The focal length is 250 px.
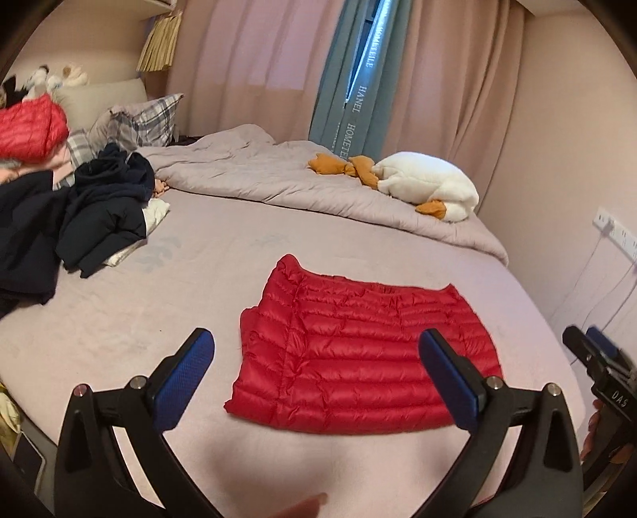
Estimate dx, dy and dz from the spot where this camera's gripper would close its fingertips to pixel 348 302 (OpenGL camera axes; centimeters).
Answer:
(4.6, -2.9, -23.5)

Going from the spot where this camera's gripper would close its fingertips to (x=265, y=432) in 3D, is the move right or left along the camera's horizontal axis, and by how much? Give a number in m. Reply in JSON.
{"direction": "left", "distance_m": 0.067}

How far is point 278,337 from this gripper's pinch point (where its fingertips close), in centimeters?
17.9

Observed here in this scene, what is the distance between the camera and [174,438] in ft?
0.67

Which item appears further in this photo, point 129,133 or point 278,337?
point 129,133

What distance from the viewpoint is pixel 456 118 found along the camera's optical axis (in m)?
1.16

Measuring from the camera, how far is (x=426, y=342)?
103 millimetres

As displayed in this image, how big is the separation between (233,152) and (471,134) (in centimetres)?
142.5

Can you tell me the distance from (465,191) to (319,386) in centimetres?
92.0

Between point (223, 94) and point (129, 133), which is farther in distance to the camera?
point (223, 94)

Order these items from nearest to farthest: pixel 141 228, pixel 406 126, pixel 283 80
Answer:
pixel 141 228 < pixel 283 80 < pixel 406 126

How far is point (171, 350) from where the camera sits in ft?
1.00

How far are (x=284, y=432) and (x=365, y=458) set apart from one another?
4.39 inches

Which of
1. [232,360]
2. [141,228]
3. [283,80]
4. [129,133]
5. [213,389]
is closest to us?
[213,389]

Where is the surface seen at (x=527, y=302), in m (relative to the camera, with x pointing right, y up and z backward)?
(0.732, -0.149, -0.616)

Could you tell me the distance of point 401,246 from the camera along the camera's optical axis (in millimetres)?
744

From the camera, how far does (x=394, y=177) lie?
0.90 metres

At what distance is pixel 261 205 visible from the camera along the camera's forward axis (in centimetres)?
77.3

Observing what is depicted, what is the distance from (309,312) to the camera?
1.106ft

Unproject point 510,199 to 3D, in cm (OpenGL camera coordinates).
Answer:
(123.6, 39.4, -117.7)

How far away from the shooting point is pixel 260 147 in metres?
1.19

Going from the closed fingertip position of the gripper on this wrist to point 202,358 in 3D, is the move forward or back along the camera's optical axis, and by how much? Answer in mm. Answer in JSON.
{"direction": "back", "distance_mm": 35}

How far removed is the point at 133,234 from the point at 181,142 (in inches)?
33.77

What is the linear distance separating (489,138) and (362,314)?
1.65 m

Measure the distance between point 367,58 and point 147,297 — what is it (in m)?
1.51

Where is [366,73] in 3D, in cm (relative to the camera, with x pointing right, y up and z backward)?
(26.9, 106.7, -108.2)
